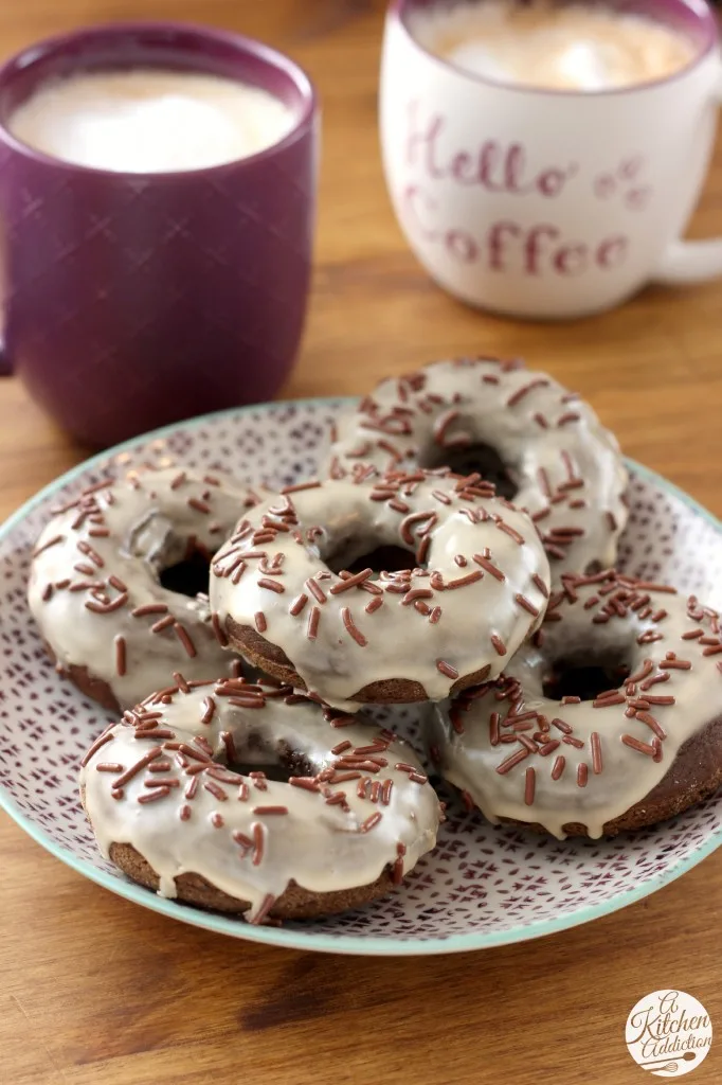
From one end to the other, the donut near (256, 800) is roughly 8 centimeters.
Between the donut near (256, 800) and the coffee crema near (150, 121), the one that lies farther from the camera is the coffee crema.
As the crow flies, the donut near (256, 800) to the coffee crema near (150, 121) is 22 centimeters.
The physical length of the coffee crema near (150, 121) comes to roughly 8 centimeters.
